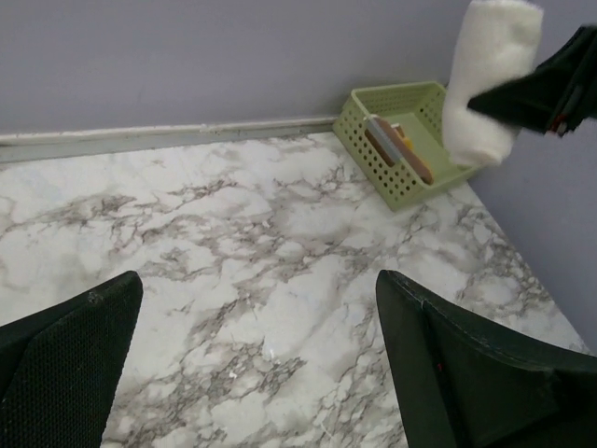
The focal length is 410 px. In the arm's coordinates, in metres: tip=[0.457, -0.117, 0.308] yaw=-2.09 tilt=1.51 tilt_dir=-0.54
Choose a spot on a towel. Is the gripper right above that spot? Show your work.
Towel: pixel (497, 42)
Going straight down, the gripper lands at: (135, 422)
Gap right in the picture ≈ 0.238 m
Gap up in the picture ≈ 0.307 m
Picture right, in the arm's axes = (cos(yaw), sin(yaw)) = (cos(-2.09), sin(-2.09)) = (-0.496, -0.868)
Picture up, in the arm's axes = (-sin(yaw), cos(yaw)) = (0.868, -0.496)
Move = gap right × picture right + gap up × picture up = 0.238 × (-0.496, -0.868) + 0.307 × (0.868, -0.496) = (0.148, -0.359) m
Goal = tip + move = (0.457, -0.117) + (0.148, -0.359) = (0.605, -0.476) m
Length of the move = √(0.148² + (-0.359)²) = 0.388 m
Lined up (within 0.02 m)? 0.388 ≥ 0.02, so no
